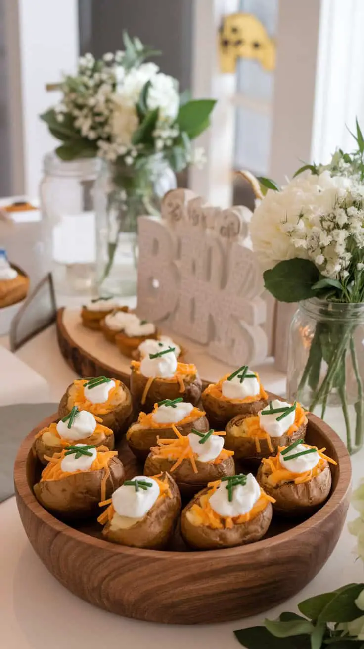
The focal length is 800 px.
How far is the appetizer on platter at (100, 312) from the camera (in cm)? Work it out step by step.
Edge pixels: (81, 323), (116, 300)
Actual size ~ 7.9 cm
Size in the image = sqrt((116 - 81)**2 + (323 - 300)**2) = 42 px
Depth = focal length * actual size / size in the image = 800 * 7.9 / 42 = 150.5 cm
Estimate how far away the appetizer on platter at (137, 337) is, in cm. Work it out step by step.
Edge pixels: (120, 351), (152, 323)
Actual size ~ 7.7 cm
Size in the image = sqrt((152 - 120)**2 + (351 - 323)**2) = 43 px
Depth = focal length * actual size / size in the image = 800 * 7.7 / 43 = 143.3 cm
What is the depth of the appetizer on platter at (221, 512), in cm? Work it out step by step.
Edge pixels: (180, 513), (272, 513)
Actual size ~ 9.4 cm
Size in the image = 272 - 180 = 92 px
Depth = focal length * actual size / size in the image = 800 * 9.4 / 92 = 81.7 cm
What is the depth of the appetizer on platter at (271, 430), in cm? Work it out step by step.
Edge pixels: (227, 448), (306, 412)
Actual size ~ 10.5 cm
Size in the image = sqrt((306 - 227)**2 + (448 - 412)**2) = 87 px
Depth = focal length * actual size / size in the image = 800 * 10.5 / 87 = 96.6 cm
